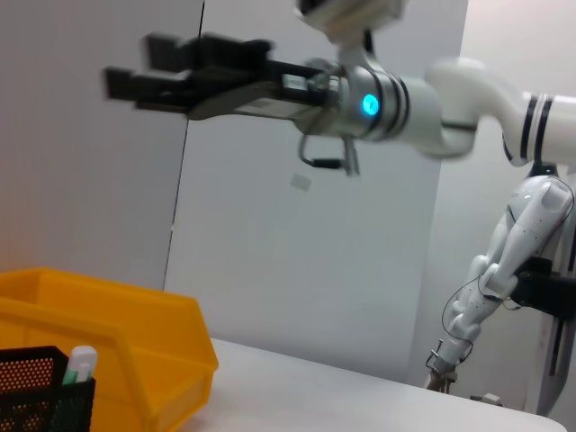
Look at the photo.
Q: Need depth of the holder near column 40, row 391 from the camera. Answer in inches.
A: 12.1 inches.
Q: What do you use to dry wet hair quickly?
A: A hair dryer
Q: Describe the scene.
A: A white robot arm with a black gripper and a glowing blue light reaches over a white table. A yellow-orange plastic bin and a black mesh container holding a white-capped item sit at the lower left. Another white robot arm is visible on the right, in front of pale wall panels.
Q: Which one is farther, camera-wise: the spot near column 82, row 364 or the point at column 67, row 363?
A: The point at column 67, row 363.
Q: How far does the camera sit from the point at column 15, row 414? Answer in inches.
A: 11.8 inches.
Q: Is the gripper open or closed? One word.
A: Open
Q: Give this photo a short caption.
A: Robot arm above a tabletop bin
